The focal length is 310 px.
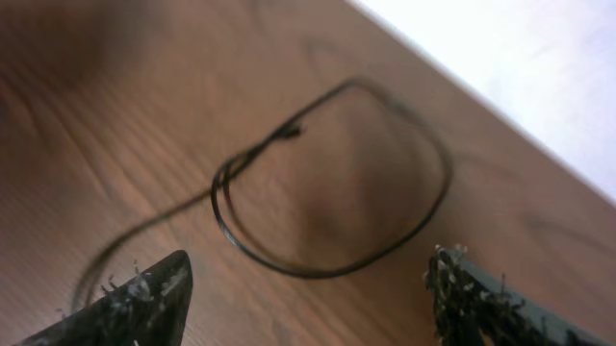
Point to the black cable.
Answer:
[327,183]

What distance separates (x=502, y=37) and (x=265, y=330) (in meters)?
0.347

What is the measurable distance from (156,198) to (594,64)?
0.398 meters

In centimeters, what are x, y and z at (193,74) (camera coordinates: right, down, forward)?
(-10.6, -9.3, 29.8)

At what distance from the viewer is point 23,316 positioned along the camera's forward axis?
0.677ft

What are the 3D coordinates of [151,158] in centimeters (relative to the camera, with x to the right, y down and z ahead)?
(-12.9, -1.2, 26.1)

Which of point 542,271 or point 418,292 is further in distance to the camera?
point 542,271

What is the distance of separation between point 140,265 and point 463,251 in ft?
0.925

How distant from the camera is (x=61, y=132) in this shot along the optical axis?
0.252 m

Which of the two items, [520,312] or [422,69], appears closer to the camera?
[520,312]

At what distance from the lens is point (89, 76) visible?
0.898 ft

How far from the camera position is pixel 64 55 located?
0.275 meters

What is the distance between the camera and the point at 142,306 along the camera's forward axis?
0.070 metres

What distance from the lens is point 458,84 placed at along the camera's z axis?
1.216 ft

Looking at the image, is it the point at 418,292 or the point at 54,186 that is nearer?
the point at 54,186

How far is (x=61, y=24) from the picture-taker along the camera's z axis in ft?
0.935

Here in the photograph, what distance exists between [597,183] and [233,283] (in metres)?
0.414

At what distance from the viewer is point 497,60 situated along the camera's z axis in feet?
1.064
